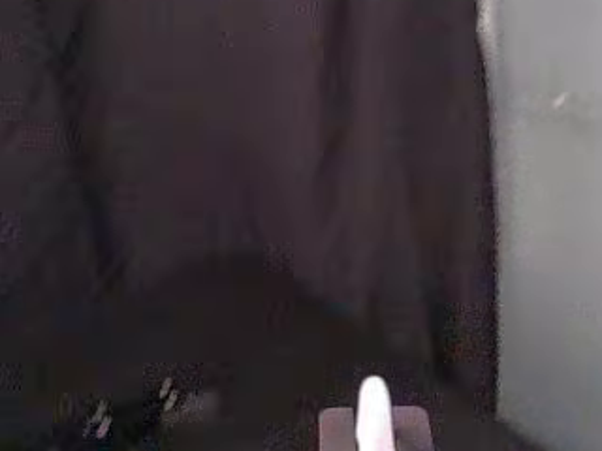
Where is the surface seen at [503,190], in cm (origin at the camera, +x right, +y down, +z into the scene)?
(26.0, -4.5, 94.4)

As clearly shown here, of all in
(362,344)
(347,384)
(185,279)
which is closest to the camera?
(347,384)

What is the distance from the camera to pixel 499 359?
1056 millimetres

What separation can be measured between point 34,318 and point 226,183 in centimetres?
26.5

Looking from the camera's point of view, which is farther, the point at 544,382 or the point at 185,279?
the point at 544,382

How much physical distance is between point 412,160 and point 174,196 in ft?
0.975

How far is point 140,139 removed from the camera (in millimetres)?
836

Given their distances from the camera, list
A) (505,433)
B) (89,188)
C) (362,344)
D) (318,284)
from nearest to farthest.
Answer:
(505,433) < (362,344) < (89,188) < (318,284)

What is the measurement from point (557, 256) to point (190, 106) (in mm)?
478

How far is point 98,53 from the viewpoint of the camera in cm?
77.6

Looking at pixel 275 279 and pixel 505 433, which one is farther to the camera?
pixel 275 279

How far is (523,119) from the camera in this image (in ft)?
2.873

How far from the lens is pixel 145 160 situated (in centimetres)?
84.8

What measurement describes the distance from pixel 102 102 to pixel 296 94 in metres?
0.222

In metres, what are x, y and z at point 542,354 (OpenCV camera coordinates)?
(0.317, 0.167, 0.980)

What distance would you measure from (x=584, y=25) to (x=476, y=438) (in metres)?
0.446

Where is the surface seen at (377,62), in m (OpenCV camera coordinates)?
(0.091, -0.194, 0.866)

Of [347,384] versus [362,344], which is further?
[362,344]

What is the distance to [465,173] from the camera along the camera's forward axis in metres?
0.913

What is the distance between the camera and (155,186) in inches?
34.15

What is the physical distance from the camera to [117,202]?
0.853 meters

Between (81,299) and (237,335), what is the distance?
0.693 feet

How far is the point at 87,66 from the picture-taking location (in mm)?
777
